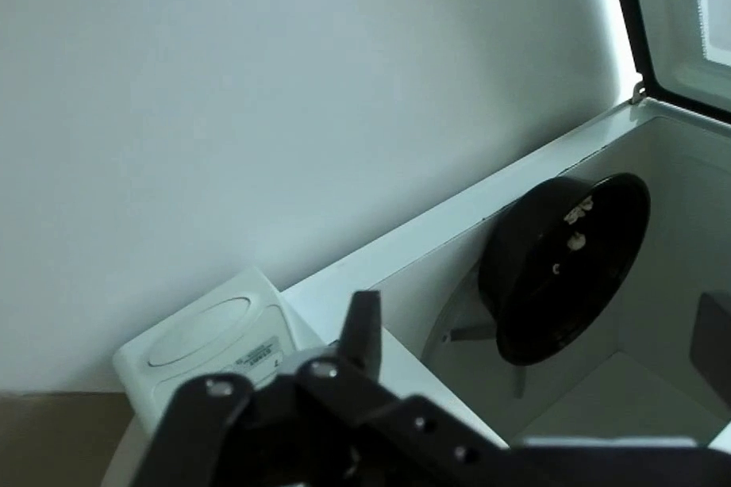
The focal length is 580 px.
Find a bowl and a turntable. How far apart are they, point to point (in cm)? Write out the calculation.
Bowl: pixel (571, 282), depth ≈ 54.7 cm
Turntable: pixel (462, 332), depth ≈ 52.1 cm
Offset across the image ≈ 11.2 cm
Depth offset = 54.7 − 52.1 = 2.6 cm
Distance = √(offset across the image² + depth offset²) = √(11.2² + 2.6²) = 11.5 cm
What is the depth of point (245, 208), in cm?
38.0
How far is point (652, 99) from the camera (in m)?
0.568
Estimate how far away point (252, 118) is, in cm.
35.2
